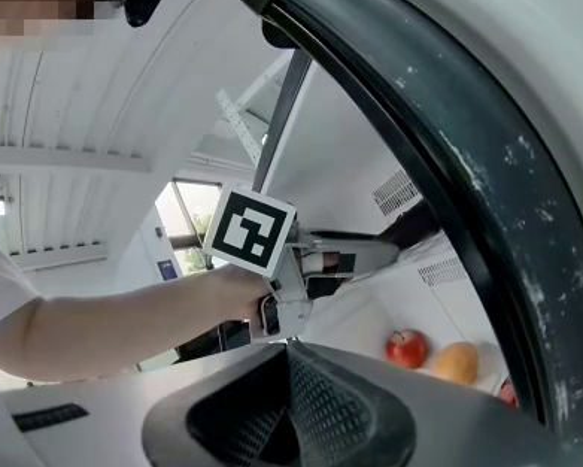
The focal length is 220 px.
What's the camera's distance to pixel (149, 142)? Measure in centimeters. Roughly is fine. -> ~185cm
What's the distance to pixel (404, 275) from the camera position? Measure in centimeters. Roughly is fine. -> ~40cm
Check if pixel (401, 291) is closer to camera than pixel (161, 45). (Y/N) -> Y
am i right that pixel (109, 76) is further from camera than pixel (284, 406)
(Y/N) -> Y
